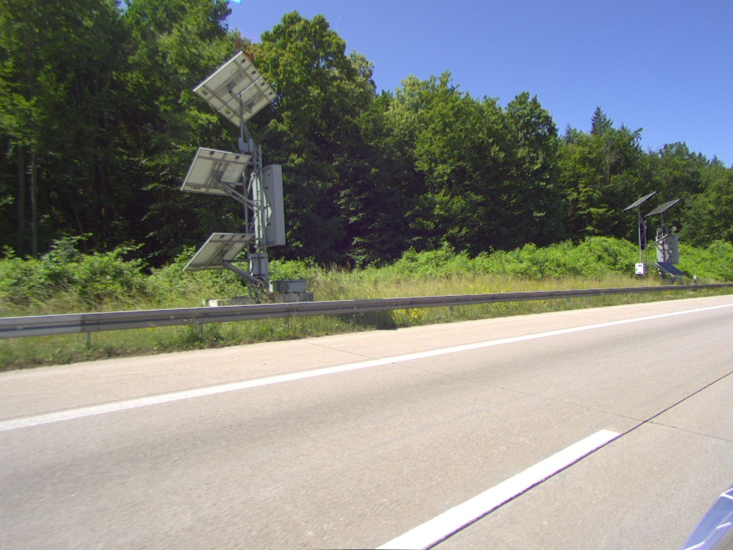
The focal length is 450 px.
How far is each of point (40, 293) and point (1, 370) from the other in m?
5.03

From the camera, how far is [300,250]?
31.8 m

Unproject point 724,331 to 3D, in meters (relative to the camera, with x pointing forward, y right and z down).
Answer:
(11.25, 8.92, 1.36)

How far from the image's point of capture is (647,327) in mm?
12103

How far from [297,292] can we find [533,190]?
3767 centimetres

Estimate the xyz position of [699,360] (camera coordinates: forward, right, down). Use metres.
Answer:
(7.63, 5.63, 1.38)

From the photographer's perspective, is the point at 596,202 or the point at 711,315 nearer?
the point at 711,315

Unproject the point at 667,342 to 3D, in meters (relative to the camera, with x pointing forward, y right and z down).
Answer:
(9.58, 6.38, 1.37)

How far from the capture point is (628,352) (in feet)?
27.3

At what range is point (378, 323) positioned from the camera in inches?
466

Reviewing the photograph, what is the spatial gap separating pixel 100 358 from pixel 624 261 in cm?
3373

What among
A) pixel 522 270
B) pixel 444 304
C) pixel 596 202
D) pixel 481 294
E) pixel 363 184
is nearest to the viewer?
pixel 444 304

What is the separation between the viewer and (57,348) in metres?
7.78

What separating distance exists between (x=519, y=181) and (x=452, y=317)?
1380 inches

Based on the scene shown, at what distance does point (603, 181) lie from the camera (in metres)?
66.9

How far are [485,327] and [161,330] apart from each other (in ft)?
25.5

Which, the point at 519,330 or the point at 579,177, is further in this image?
the point at 579,177

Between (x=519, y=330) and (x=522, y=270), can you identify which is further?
(x=522, y=270)

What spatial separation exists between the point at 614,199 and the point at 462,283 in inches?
2269

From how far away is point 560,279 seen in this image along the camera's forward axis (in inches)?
1024

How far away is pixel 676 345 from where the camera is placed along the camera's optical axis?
9.24m

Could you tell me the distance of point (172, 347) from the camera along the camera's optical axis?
8453 millimetres

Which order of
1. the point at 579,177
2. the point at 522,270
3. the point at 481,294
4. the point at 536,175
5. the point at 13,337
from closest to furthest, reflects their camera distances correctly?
the point at 13,337
the point at 481,294
the point at 522,270
the point at 536,175
the point at 579,177
